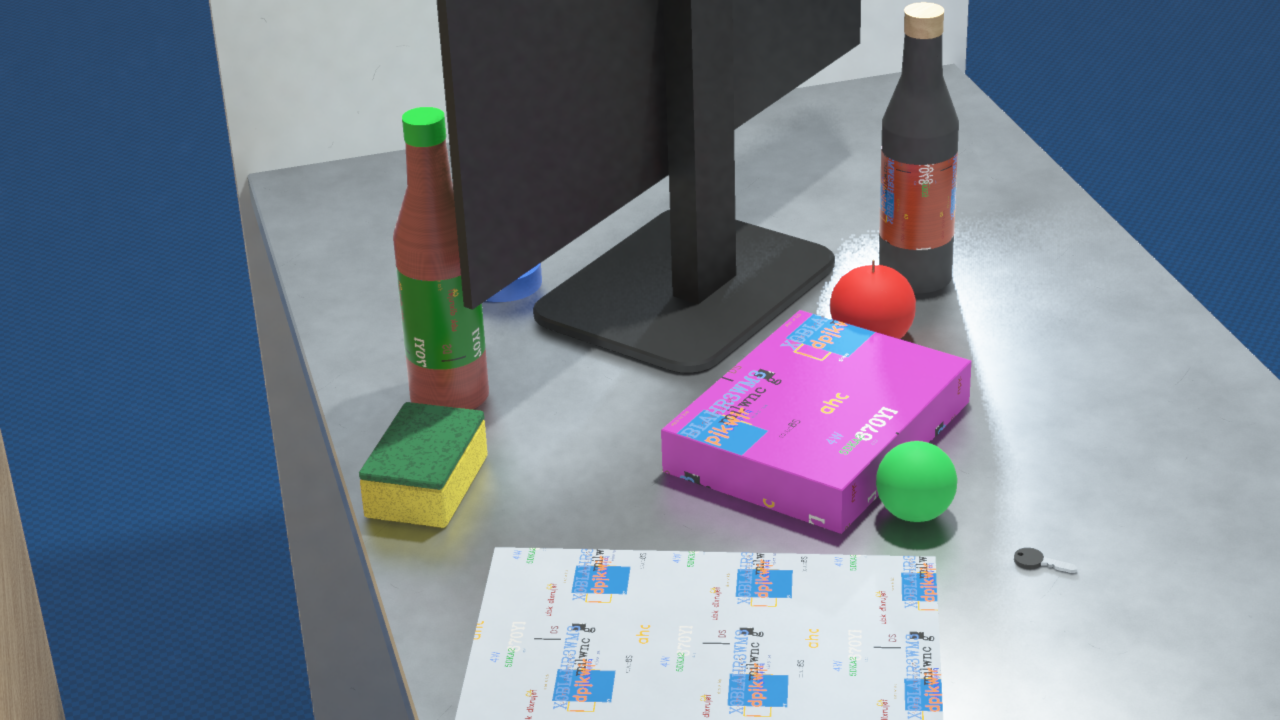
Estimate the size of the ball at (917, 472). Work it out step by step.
True size: about 5.4 cm
Opposite edges: (917, 441), (917, 521)
Size in pixels = 521 - 441 = 80 px
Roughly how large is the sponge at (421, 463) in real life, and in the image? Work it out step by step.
True size: about 7.9 cm
Opposite edges: (369, 457), (477, 471)
Size in pixels = sqrt((477 - 369)^2 + (471 - 457)^2) = 109 px
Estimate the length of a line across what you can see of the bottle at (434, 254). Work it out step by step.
True size: about 23.0 cm
Opposite edges: (419, 107), (451, 406)
Size in pixels = sqrt((451 - 419)^2 + (406 - 107)^2) = 301 px
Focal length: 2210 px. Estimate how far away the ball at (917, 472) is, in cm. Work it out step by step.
Distance = focal length * true size / size in pixels = 2210 * 5.4 / 80 = 149.2 cm
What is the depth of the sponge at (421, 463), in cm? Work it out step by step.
Distance = focal length * true size / size in pixels = 2210 * 7.9 / 109 = 160.2 cm
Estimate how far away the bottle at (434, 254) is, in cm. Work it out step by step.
Distance = focal length * true size / size in pixels = 2210 * 23.0 / 301 = 168.9 cm
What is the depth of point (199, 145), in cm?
375.8
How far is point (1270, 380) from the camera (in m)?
1.65
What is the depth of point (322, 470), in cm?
218.1
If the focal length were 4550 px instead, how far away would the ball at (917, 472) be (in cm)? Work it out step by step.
Distance = focal length * true size / size in pixels = 4550 * 5.4 / 80 = 307.1 cm
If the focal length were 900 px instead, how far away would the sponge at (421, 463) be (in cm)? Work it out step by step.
Distance = focal length * true size / size in pixels = 900 * 7.9 / 109 = 65.2 cm
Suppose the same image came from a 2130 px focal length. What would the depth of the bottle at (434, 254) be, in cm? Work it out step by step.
Distance = focal length * true size / size in pixels = 2130 * 23.0 / 301 = 162.8 cm
